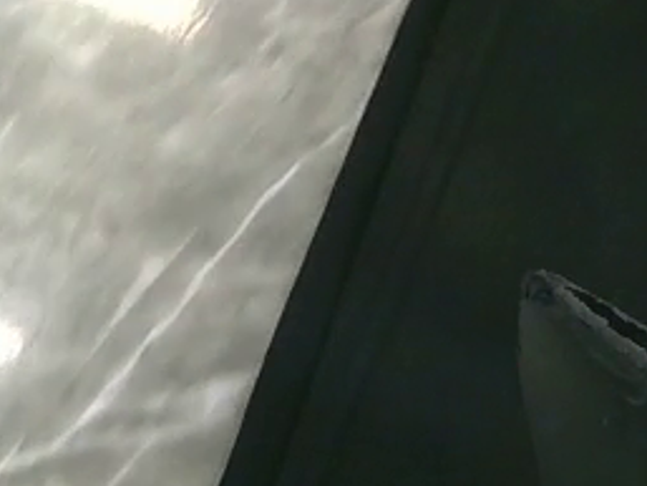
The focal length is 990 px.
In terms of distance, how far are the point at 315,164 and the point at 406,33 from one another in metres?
0.047

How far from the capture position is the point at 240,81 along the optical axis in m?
0.287

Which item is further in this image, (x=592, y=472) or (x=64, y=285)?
(x=64, y=285)

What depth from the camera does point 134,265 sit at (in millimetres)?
291

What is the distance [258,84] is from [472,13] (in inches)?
2.64

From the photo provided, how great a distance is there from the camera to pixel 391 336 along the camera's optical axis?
0.305 metres

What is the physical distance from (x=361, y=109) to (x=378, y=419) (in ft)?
0.311

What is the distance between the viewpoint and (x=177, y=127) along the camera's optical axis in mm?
286

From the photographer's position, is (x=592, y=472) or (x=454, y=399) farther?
(x=454, y=399)

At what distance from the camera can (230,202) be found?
0.292 meters

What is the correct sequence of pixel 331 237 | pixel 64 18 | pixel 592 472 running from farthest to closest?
pixel 331 237 > pixel 64 18 > pixel 592 472

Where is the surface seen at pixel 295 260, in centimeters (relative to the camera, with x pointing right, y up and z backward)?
(-0.9, -0.5, -29.8)

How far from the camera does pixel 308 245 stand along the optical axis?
297 millimetres

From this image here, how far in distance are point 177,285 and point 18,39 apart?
0.280 feet

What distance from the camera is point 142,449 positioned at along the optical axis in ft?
0.982

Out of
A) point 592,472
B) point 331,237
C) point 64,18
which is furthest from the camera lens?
point 331,237

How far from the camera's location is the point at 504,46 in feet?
0.967

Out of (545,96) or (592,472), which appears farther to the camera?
(545,96)

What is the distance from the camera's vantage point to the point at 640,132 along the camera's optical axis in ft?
1.001

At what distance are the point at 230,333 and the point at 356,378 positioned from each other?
4.1cm

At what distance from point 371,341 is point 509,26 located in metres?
0.103

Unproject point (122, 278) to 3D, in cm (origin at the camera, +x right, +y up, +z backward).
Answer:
(-6.0, -1.0, -29.1)

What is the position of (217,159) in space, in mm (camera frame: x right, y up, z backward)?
(-31, 25, -289)
